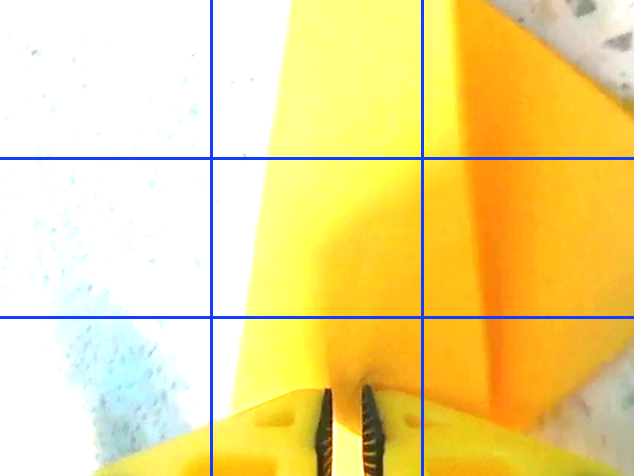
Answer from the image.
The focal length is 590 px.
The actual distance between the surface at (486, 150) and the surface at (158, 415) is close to 13 centimeters.
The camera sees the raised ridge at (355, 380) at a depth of 9 centimeters.
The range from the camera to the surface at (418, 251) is 8 centimeters.
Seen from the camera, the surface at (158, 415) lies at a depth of 17 centimeters.
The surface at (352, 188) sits 9 centimeters from the camera.
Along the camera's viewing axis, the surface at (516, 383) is 9 centimeters out.
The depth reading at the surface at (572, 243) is 8 centimeters.
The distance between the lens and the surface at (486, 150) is 8 centimeters.
